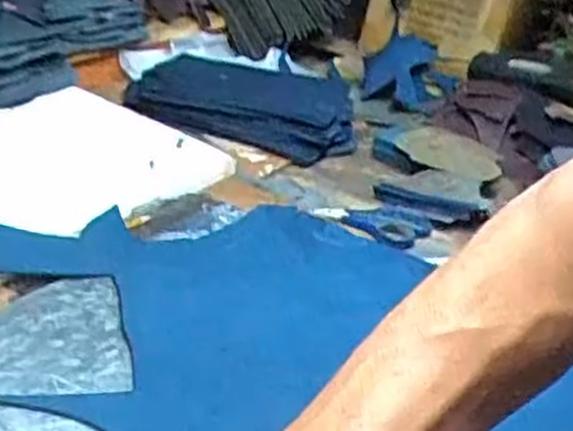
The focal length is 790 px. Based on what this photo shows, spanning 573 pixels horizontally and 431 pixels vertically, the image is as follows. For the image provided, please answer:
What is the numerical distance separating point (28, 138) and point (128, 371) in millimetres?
428

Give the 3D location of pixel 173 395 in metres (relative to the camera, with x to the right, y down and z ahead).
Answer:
(-0.078, 0.126, 0.554)

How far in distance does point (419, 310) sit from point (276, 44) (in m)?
1.016

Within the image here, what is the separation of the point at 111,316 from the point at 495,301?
37.1 cm

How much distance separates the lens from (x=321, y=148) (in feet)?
3.275

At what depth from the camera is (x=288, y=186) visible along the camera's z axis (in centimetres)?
93.4

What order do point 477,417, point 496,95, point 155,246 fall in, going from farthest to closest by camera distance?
point 496,95, point 155,246, point 477,417

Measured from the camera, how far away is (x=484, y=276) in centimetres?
33.9

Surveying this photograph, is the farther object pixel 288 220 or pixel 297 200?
pixel 297 200

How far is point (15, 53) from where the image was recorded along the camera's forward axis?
91.3 centimetres

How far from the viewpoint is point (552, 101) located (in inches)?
45.50

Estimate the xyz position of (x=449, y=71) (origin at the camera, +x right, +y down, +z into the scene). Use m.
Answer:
(0.265, -0.234, 1.281)

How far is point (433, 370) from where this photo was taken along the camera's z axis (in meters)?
0.316

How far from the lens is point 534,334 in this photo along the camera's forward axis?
0.325 meters

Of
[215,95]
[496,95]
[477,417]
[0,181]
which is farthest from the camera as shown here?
[496,95]

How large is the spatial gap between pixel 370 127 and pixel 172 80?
11.52 inches

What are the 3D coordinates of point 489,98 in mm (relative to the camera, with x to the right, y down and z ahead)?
(301, -173, 1176)

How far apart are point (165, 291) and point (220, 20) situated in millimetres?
723

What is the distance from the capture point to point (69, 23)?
100.0 cm

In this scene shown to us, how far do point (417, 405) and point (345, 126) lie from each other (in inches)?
30.00

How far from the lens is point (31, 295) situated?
64.2cm

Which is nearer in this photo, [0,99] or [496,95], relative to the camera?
[0,99]
